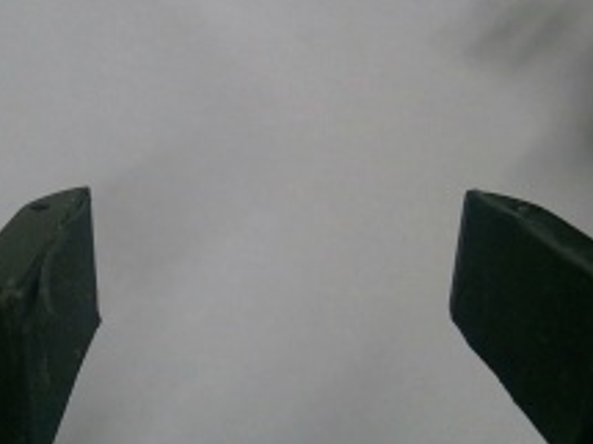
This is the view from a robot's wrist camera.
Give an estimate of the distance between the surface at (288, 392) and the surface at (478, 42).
approx. 21.4 centimetres
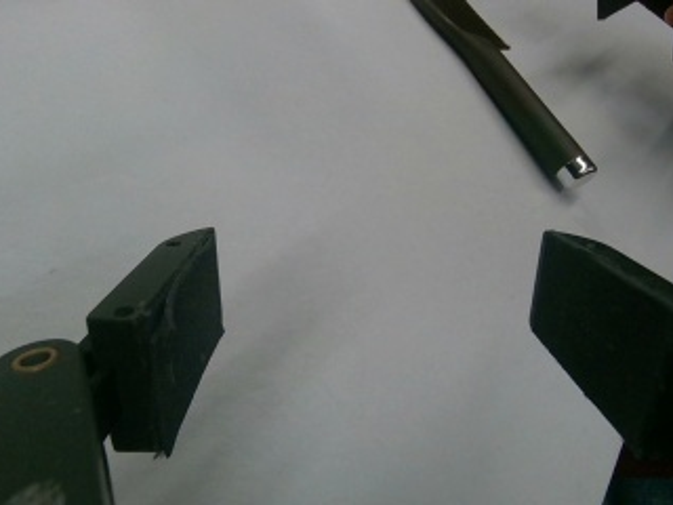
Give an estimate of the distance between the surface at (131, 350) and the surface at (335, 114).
approx. 18.0 centimetres
